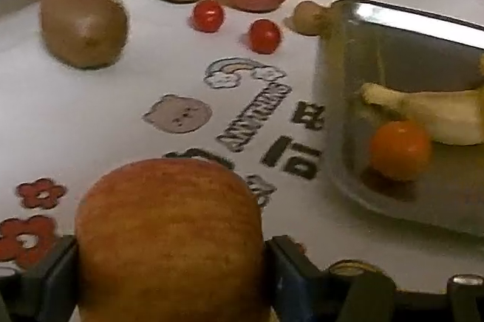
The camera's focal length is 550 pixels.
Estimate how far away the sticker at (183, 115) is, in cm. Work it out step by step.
True span ≈ 3.5 cm
Endpoints: (148, 110), (209, 119)
Apparent span = √((209 − 148)² + (119 − 110)²) = 62 px
Distance from the camera = focal length × true span / apparent span = 550 × 3.5 / 62 = 31.0 cm
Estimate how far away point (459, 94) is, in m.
0.307
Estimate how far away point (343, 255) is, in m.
0.224
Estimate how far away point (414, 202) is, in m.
0.259
